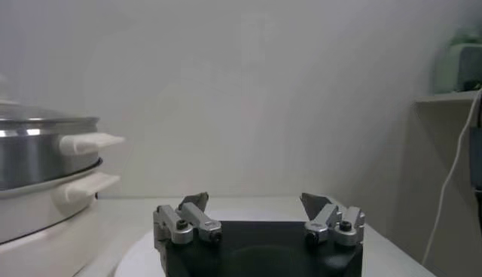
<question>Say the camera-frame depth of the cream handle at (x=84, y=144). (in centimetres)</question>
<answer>30.6</answer>
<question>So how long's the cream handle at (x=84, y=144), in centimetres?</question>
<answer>8.2</answer>
